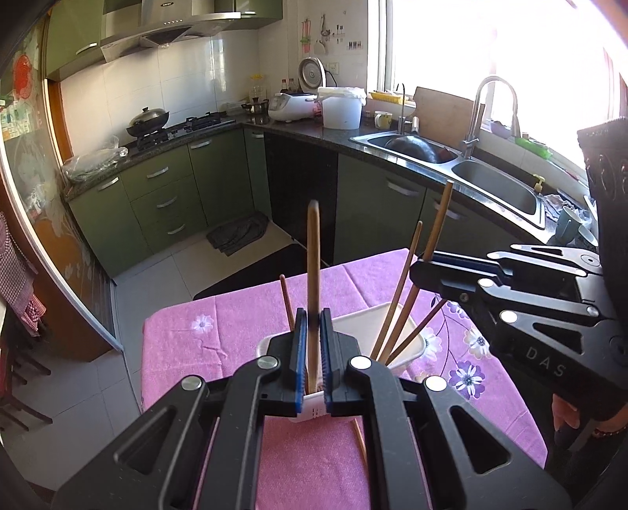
the point at 203,420 distance from viewpoint (cm):
5.9
the point at 251,444 distance from viewpoint (cm):
4.6
the point at 216,314 distance from viewpoint (cm):
40.3
